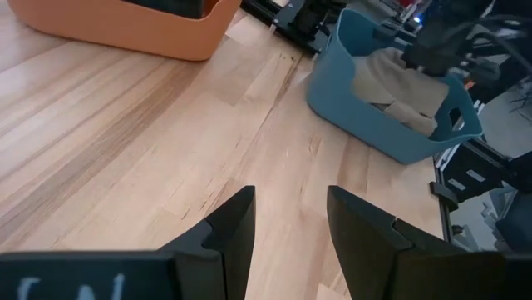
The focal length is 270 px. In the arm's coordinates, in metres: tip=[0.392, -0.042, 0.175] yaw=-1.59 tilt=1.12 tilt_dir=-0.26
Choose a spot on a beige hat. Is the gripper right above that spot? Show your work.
Beige hat: at (399, 87)
Spot straight below the gripper: (191, 297)
Error right in the picture ≈ 0.235 m
Error up in the picture ≈ 0.285 m
Picture right, in the arm's axes = (cos(yaw), sin(yaw)) = (cos(-1.59), sin(-1.59)) = (-0.019, -1.000)
Picture up, in the arm's axes = (-sin(yaw), cos(yaw)) = (1.000, -0.019)
Move = error right × picture right + error up × picture up = 0.235 × (-0.019, -1.000) + 0.285 × (1.000, -0.019) = (0.281, -0.240) m
Target = tip + move = (0.392, -0.042) + (0.281, -0.240) = (0.673, -0.282) m
Distance to move = √(0.281² + (-0.240)²) = 0.370 m
Lined up (within 0.02 m)? 0.370 ≥ 0.02, so no
